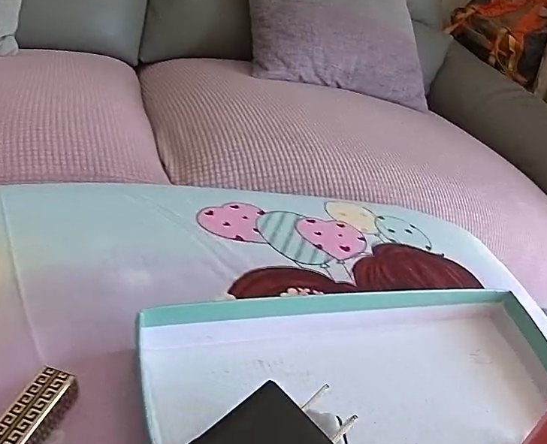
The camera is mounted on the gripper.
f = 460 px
The depth of pixel (x=143, y=180) is 18 in.
The depth of pixel (x=355, y=114) is 29 in.
The depth of pixel (x=258, y=206) is 16 in.
